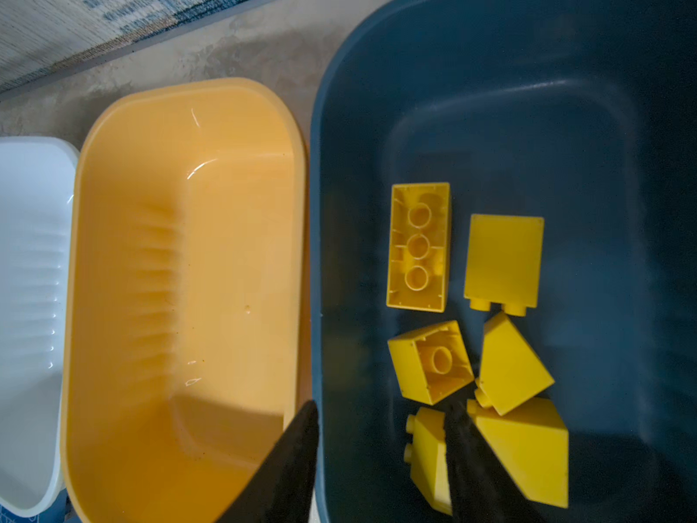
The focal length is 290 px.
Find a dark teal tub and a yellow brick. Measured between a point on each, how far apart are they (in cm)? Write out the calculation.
Dark teal tub: pixel (617, 118), depth ≈ 14.9 cm
Yellow brick: pixel (515, 376), depth ≈ 13.4 cm
Gap in the image plane ≈ 13.1 cm
Depth gap = 14.9 - 13.4 = 1.5 cm
Distance = √(gap in the image plane² + depth gap²) = √(13.1² + 1.5²) = 13.2 cm
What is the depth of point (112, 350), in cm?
19.9
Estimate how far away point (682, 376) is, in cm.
13.0
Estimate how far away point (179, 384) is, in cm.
23.3
